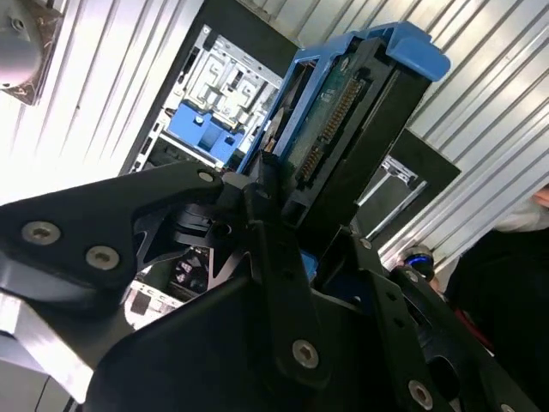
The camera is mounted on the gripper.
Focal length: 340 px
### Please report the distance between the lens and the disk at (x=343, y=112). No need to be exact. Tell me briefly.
The distance between the lens and the disk at (x=343, y=112) is 11 centimetres.

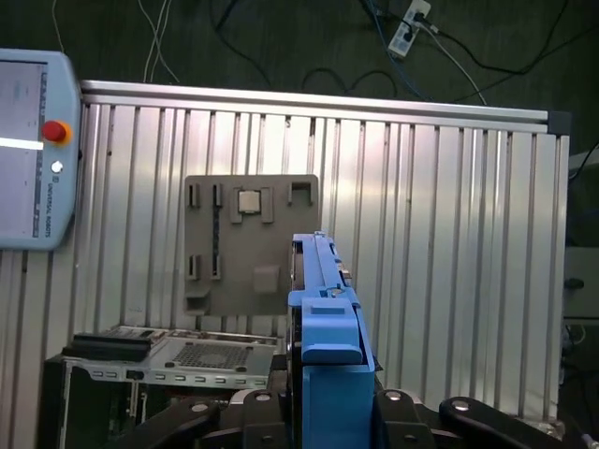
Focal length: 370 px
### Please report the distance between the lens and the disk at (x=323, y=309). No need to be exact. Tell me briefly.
The distance between the lens and the disk at (x=323, y=309) is 12 centimetres.

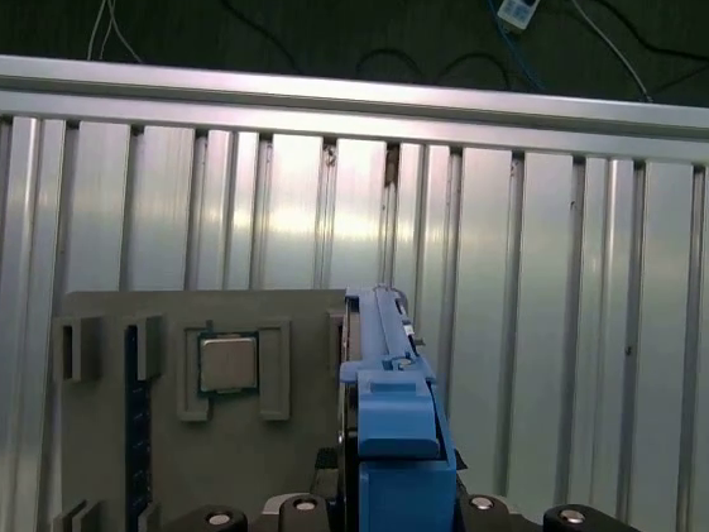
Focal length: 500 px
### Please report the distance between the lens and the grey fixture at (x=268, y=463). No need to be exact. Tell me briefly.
The distance between the lens and the grey fixture at (x=268, y=463) is 29 centimetres.

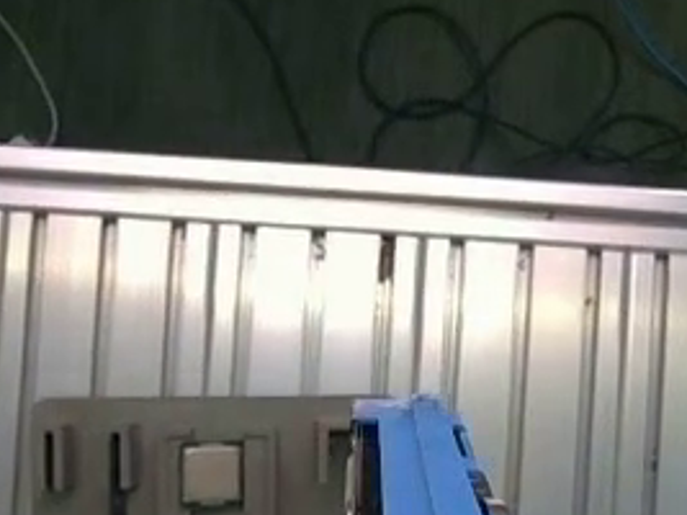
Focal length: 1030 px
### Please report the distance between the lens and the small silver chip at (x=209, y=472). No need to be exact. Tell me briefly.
The distance between the lens and the small silver chip at (x=209, y=472) is 56 centimetres.

